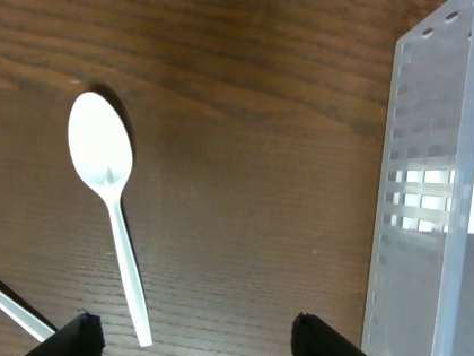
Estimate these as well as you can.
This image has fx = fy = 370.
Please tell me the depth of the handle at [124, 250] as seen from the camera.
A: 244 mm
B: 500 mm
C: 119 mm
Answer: A: 244 mm
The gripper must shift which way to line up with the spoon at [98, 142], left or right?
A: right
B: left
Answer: B: left
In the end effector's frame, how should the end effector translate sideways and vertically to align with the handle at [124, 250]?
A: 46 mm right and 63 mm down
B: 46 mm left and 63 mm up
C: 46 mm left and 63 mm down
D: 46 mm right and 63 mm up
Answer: C: 46 mm left and 63 mm down
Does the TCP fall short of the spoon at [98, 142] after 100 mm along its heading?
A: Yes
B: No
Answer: A: Yes
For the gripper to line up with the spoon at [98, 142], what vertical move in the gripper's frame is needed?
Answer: 5 mm up
